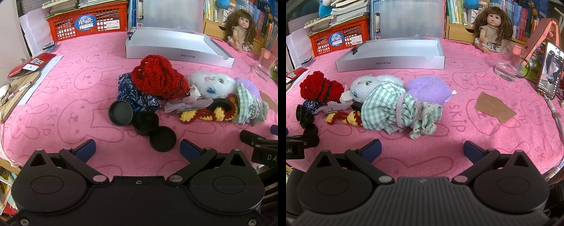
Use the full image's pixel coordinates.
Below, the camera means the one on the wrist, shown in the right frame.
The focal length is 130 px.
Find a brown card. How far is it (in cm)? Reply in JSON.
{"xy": [494, 108], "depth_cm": 21.0}
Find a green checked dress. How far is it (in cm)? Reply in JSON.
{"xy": [390, 108], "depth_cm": 14.6}
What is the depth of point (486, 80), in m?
0.282
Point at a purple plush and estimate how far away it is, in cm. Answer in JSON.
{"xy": [428, 89], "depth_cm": 18.3}
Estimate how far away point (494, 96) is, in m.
0.237
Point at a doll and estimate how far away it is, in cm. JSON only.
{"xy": [491, 26], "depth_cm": 42.4}
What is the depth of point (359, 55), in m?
0.386
